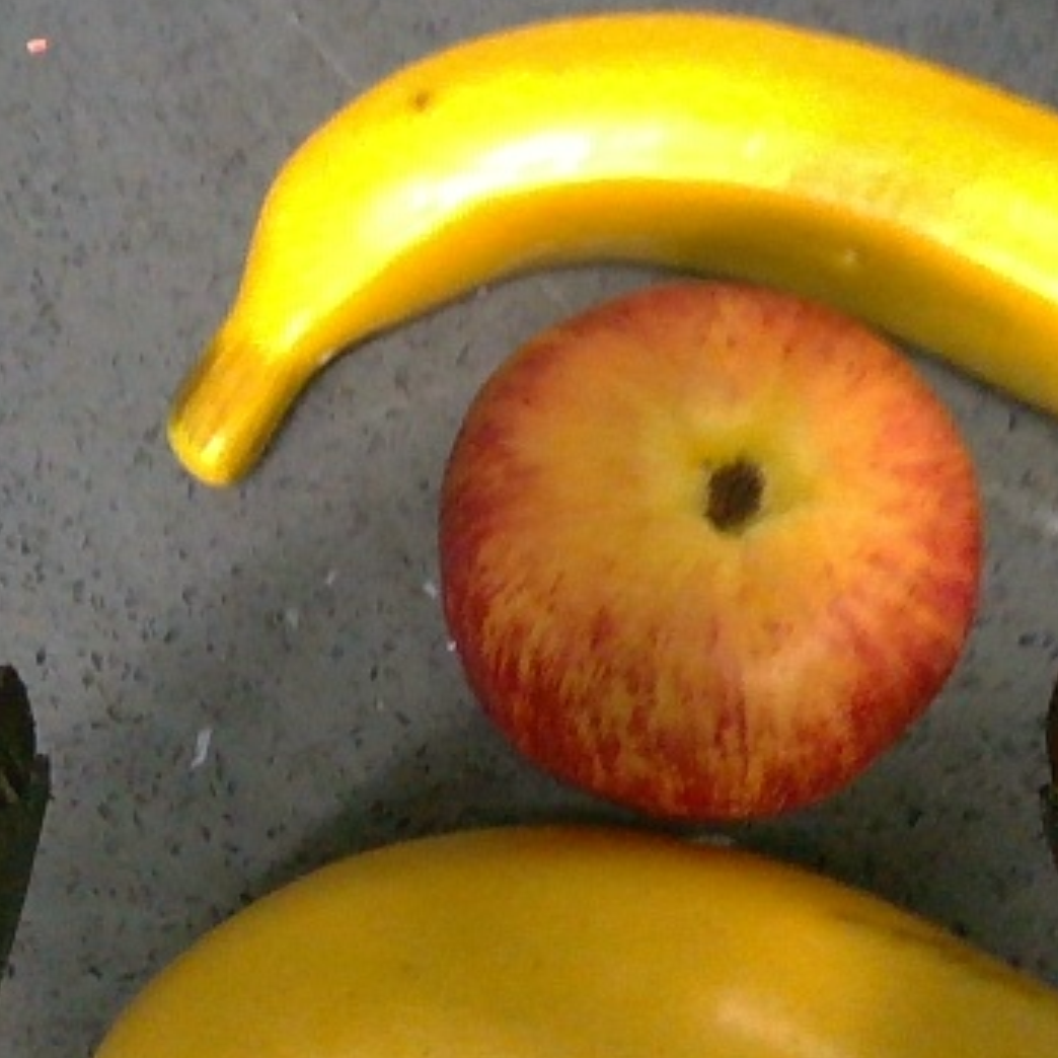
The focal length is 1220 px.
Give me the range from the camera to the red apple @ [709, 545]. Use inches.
5.4 in

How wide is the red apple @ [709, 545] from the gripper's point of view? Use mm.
61 mm

